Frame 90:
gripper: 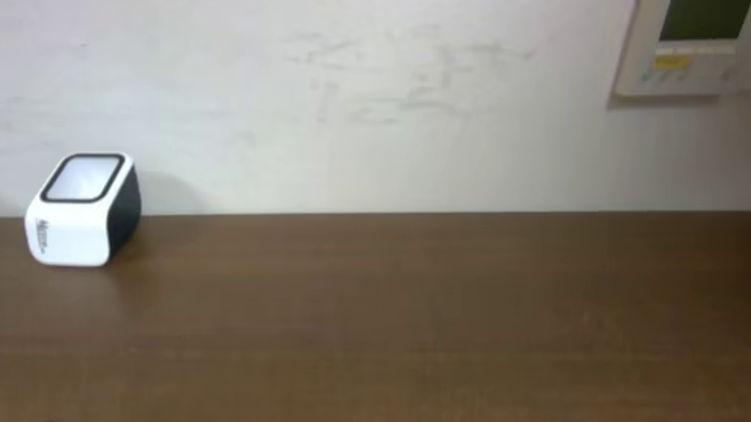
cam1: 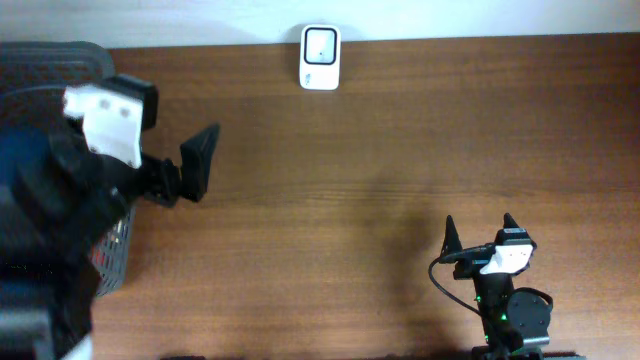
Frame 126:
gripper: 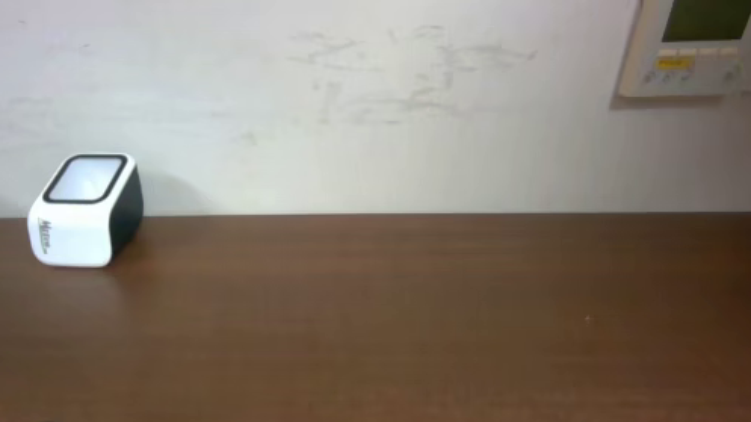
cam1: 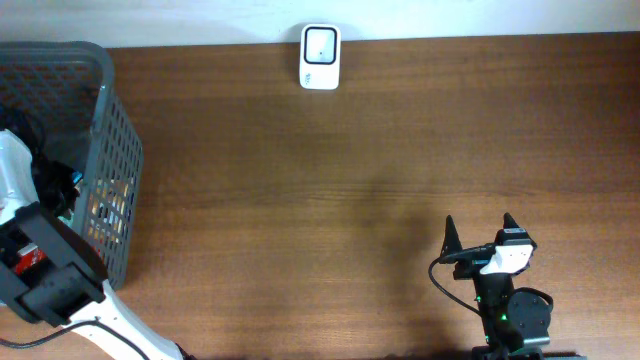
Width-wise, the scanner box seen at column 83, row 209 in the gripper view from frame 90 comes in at 11.7 cm.
